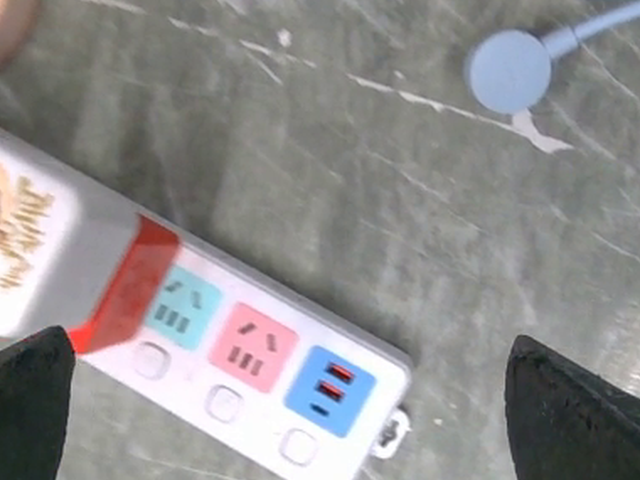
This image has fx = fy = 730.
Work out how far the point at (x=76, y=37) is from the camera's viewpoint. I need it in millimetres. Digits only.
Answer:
390
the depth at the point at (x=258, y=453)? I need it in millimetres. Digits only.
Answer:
348
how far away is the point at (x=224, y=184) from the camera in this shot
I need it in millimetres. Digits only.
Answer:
379
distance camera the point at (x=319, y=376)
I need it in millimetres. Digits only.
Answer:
343
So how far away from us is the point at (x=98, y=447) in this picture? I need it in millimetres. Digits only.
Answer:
393
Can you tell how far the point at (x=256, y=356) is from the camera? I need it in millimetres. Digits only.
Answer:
347
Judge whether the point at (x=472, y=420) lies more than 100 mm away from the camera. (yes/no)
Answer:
Yes.
